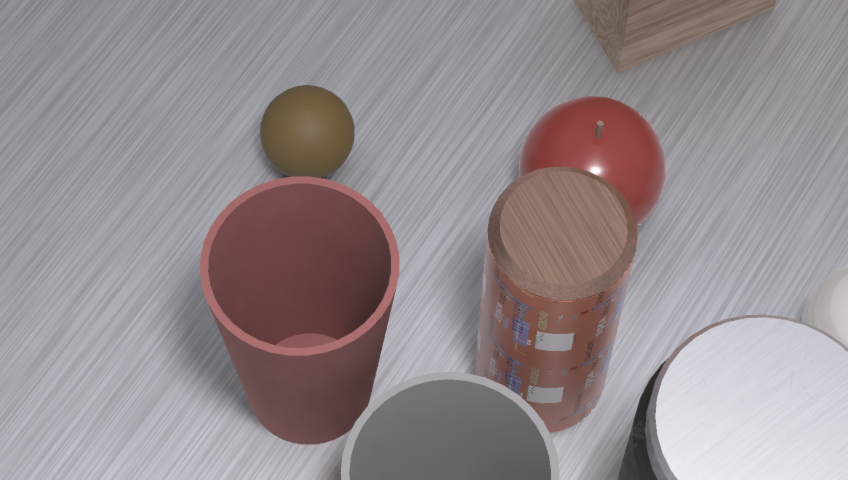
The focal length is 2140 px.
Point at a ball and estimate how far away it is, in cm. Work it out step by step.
Location: (307, 132)
Edges: (260, 131), (354, 131)
Size in pixels = 354 - 260 = 94 px
Actual size ≈ 3.9 cm
Distance = focal length * actual size / size in pixels = 2140 * 3.9 / 94 = 88.8 cm
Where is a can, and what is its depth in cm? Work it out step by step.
Location: (555, 290)
Edges: (483, 281), (620, 314)
Size in pixels = sqrt((620 - 483)^2 + (314 - 281)^2) = 141 px
Actual size ≈ 5.2 cm
Distance = focal length * actual size / size in pixels = 2140 * 5.2 / 141 = 78.9 cm
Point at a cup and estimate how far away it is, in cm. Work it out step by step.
Location: (302, 295)
Edges: (224, 342), (399, 269)
Size in pixels = sqrt((399 - 224)^2 + (342 - 269)^2) = 190 px
Actual size ≈ 6.9 cm
Distance = focal length * actual size / size in pixels = 2140 * 6.9 / 190 = 77.7 cm
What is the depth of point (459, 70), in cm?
93.8
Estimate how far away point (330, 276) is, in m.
0.835
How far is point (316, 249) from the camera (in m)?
0.821
